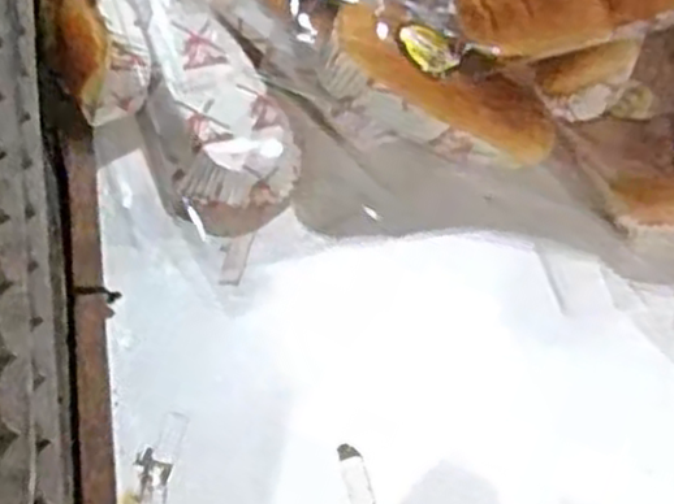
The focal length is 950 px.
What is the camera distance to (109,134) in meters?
0.608

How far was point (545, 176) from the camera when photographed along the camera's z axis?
0.605 metres

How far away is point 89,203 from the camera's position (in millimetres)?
568

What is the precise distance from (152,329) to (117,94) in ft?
0.483

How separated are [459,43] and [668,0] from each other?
0.107 meters

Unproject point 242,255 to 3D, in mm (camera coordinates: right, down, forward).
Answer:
(-57, 3, 566)

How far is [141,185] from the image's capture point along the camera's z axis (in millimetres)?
589

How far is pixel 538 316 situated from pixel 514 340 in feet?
0.074

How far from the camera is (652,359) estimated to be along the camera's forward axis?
21.88 inches

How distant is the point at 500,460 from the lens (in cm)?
51.5

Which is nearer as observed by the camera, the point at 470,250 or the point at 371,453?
the point at 371,453

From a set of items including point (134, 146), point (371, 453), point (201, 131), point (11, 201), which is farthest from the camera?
point (134, 146)

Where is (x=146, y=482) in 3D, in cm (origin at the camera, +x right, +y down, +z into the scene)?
(-10.0, 12.1, 48.3)

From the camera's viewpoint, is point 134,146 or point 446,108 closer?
point 446,108

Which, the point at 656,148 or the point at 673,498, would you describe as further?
the point at 656,148

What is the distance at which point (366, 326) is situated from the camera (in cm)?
54.5

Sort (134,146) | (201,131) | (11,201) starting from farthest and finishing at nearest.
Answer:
(134,146)
(201,131)
(11,201)

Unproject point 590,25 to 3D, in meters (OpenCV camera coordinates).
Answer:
(0.134, -0.120, 0.541)

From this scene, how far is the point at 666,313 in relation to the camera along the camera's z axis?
57.5cm

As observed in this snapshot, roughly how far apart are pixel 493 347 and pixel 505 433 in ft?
0.171

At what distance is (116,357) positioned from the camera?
20.37 inches

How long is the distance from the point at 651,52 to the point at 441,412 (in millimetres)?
253

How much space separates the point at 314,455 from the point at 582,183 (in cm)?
23.9
